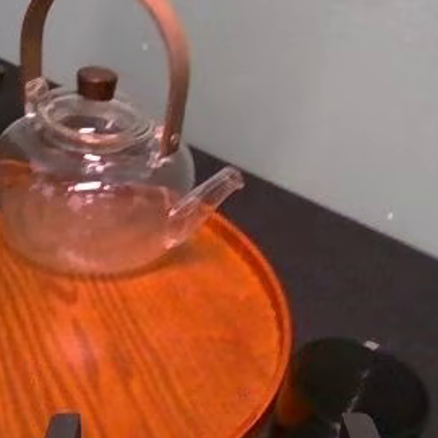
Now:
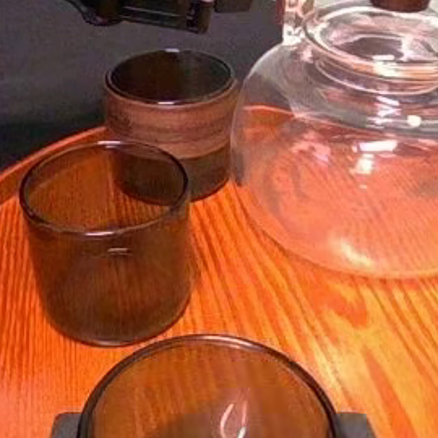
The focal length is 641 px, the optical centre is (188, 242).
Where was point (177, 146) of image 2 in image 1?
out of view
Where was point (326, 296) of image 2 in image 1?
[52, 287]
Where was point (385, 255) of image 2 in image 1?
[93, 259]
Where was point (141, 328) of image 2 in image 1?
out of view
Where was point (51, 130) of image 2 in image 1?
out of view
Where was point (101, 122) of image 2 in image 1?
out of view
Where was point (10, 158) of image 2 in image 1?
out of view
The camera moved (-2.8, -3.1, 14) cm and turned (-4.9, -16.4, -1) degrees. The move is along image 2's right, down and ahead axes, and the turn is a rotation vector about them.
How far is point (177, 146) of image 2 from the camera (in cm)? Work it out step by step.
In image 1: out of view, so can't triangulate
Depth ≈ 31.6 cm
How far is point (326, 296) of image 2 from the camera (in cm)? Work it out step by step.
In image 1: (52, 287)
Lens distortion: small
With the camera's turn undone = (52, 287) rotated by (4.9, 16.4, 1) degrees = (237, 231)
Shift in x = 237 - 326 = -89 px
Pixels from centre = 237 - 188 = 49 px
Depth = (focal length * move right - pixels from centre * move ahead) / shift = (641 * (-2.8) - 49 * 14) / (-89) = (-1794.8 - 686) / (-89) = -2480.8 / (-89) = 27.9 cm
